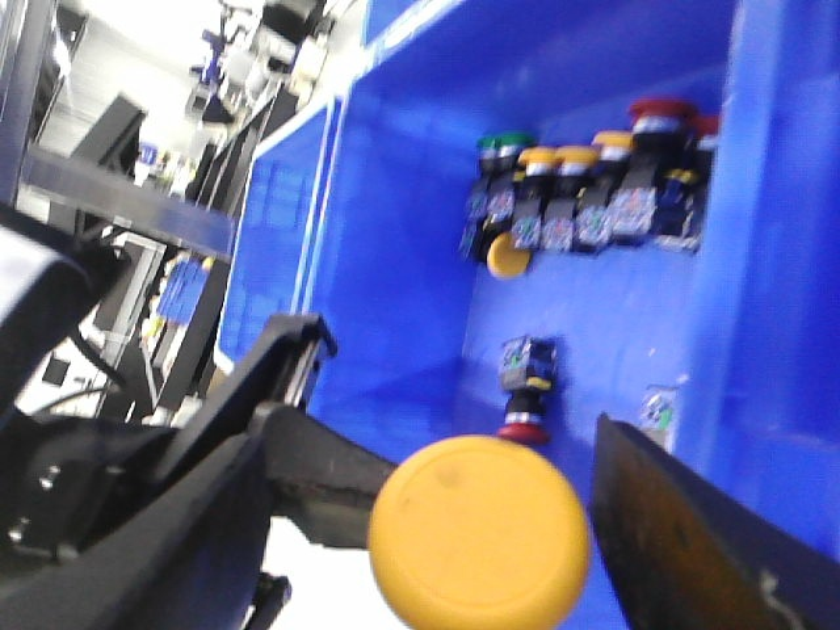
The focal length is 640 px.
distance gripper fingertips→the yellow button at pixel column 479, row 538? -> 13mm.
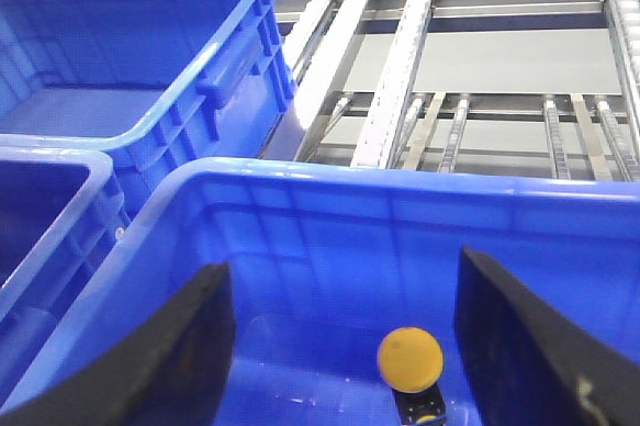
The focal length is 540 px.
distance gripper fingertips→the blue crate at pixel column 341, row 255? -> 257mm.
